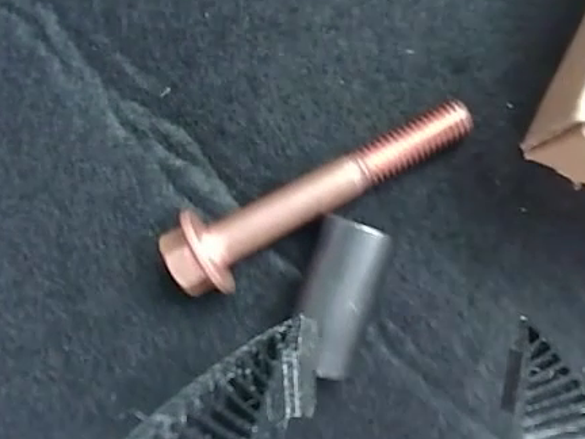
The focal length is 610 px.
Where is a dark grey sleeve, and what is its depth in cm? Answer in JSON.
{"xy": [348, 293], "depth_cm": 13.0}
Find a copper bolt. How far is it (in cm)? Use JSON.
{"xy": [316, 203], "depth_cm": 13.6}
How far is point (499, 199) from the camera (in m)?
0.145
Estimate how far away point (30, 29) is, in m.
0.141
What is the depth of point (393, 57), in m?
0.143
